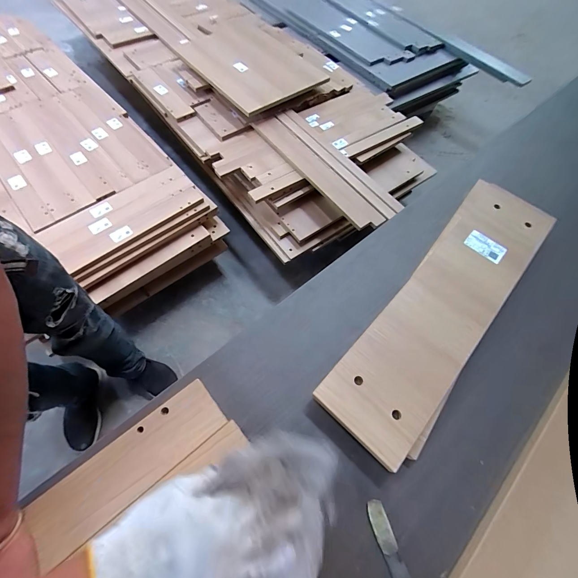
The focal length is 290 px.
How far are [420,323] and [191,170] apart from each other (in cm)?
129.2

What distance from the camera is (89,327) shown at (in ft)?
2.301

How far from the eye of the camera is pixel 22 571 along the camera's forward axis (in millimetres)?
270

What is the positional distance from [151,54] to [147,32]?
0.175 metres

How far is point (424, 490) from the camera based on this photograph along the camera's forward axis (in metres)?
0.359

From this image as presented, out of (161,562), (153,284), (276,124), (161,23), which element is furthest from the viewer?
(161,23)

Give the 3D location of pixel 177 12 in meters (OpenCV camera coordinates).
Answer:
(-0.536, -1.323, 1.405)

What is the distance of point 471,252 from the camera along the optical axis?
480mm

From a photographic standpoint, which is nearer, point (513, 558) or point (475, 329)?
point (513, 558)

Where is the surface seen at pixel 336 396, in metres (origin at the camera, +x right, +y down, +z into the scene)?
(0.059, 0.134, 0.364)

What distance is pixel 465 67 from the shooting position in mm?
1626

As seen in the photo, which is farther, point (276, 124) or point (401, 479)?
point (276, 124)

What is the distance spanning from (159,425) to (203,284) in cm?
85.5

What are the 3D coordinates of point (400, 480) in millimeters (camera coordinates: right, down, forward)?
(137, 235, 359)

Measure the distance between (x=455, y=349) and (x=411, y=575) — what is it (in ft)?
0.846

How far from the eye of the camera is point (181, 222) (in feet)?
3.212

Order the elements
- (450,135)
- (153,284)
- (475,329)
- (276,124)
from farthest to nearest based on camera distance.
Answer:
(450,135), (276,124), (153,284), (475,329)

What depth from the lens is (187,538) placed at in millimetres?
253

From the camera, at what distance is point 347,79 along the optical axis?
4.304 feet

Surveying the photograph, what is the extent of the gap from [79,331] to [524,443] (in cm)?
82.5

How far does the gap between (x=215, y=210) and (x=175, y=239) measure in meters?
0.174

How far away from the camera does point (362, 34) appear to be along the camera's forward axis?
1536 mm

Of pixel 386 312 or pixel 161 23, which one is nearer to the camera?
pixel 386 312
